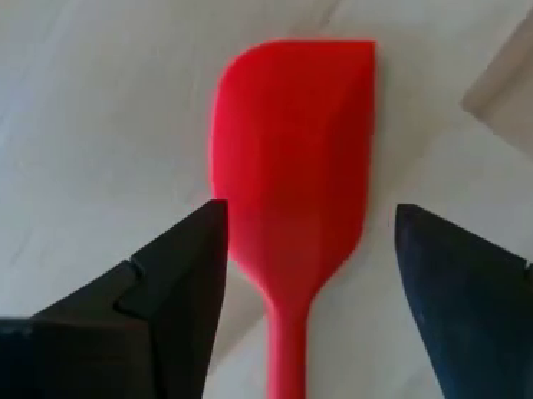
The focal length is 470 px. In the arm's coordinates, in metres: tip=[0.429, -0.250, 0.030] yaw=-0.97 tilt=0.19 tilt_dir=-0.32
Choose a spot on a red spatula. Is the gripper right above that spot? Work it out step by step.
Red spatula: pixel (295, 170)
Going straight down, the gripper lands at: (303, 217)
Offset right in the image ~ -0.003 m
Offset up in the image ~ 0.012 m
Image right, in the arm's axes = (cos(yaw), sin(yaw)) = (cos(-0.97), sin(-0.97)) = (0.565, -0.825)
Image up, in the arm's axes = (-sin(yaw), cos(yaw)) = (0.825, 0.565)
Move = offset right * image right + offset up * image up = -0.003 * (0.565, -0.825) + 0.012 * (0.825, 0.565) = (0.008, 0.009) m
New position = tip + move = (0.429, -0.250) + (0.008, 0.009) = (0.437, -0.241) m
Distance to move = sqrt(0.008**2 + 0.009**2) = 0.012 m
Lined up (within 0.02 m)? 0.012 < 0.02, so yes
